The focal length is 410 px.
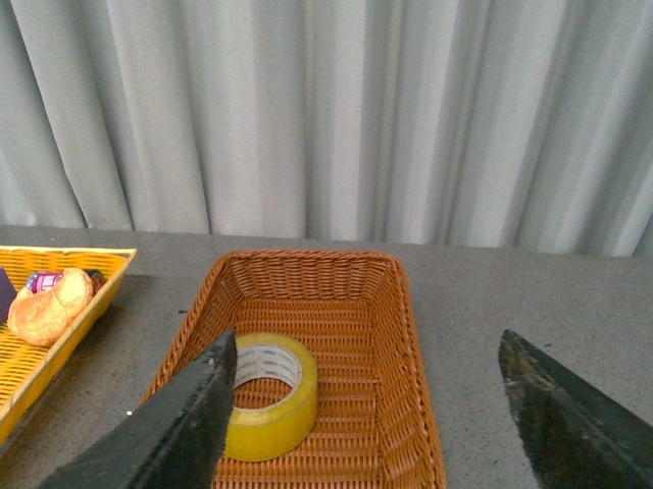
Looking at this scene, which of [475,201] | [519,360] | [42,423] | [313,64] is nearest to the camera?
[519,360]

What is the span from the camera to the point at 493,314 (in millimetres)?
547

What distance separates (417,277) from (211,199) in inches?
14.94

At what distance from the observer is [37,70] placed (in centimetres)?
57.5

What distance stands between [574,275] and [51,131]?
86.5 centimetres

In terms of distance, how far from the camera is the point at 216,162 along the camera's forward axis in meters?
0.680

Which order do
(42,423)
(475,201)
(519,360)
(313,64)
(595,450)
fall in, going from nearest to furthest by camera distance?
(595,450) → (519,360) → (42,423) → (313,64) → (475,201)

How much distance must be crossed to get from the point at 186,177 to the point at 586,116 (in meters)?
0.627

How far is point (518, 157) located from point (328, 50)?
33.0 centimetres

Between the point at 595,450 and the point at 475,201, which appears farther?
the point at 475,201

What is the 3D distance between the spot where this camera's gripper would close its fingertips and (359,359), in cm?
37.4

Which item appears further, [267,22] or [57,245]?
[57,245]

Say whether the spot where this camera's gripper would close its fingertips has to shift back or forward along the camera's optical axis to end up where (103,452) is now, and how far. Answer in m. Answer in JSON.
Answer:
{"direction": "back", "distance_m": 0.039}

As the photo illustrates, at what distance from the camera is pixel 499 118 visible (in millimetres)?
609

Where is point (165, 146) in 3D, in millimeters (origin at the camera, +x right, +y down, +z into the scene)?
(-253, -162, 635)

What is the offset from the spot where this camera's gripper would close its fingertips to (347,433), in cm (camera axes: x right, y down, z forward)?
(1.1, 15.0, 27.8)

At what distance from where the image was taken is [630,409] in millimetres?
404

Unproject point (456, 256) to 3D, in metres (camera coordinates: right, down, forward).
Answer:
(0.220, 0.012, 0.689)

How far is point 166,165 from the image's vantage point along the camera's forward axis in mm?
656

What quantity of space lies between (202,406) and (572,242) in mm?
757

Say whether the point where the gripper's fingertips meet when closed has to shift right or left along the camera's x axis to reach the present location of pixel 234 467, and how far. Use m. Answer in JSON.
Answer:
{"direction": "left", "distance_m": 0.089}

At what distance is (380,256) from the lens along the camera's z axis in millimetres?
537

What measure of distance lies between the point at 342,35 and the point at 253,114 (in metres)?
0.171

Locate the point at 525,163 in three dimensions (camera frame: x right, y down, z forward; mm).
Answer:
(311, -135, 632)

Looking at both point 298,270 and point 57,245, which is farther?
point 57,245

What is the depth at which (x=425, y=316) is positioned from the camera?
1.774 feet

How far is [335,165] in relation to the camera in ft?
2.204
